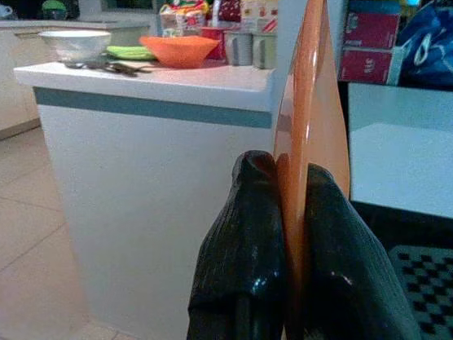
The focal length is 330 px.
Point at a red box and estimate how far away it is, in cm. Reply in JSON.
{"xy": [368, 29], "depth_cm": 98.7}
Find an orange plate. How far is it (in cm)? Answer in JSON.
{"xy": [176, 52], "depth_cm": 73.6}
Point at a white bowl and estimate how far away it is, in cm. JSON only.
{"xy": [71, 46], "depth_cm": 75.6}
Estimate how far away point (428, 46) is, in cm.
101.3
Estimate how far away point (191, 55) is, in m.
0.75
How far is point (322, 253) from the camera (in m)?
0.06
